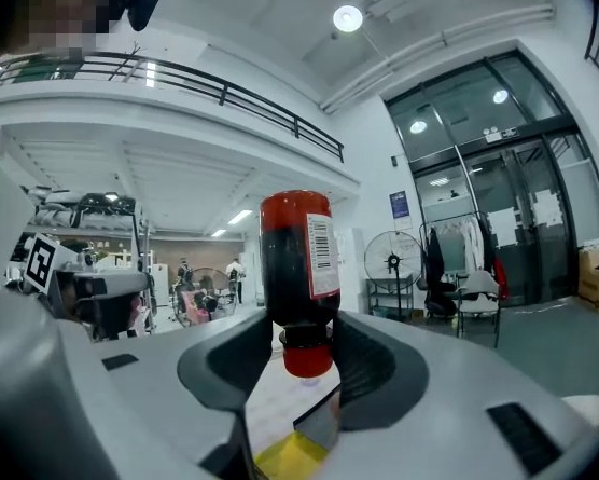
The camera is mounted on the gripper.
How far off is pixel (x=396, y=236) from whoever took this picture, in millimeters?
I'd estimate 2098 millimeters.
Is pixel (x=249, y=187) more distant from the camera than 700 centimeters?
nope
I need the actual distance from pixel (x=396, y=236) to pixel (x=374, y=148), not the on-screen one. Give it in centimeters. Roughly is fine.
Straight line: 210 centimeters.
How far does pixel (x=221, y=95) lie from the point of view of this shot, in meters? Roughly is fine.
Somewhere near 1.68 meters.
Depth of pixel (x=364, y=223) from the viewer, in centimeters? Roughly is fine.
319 centimeters, roughly.
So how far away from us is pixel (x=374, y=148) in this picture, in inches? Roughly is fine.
Close to 117 inches.
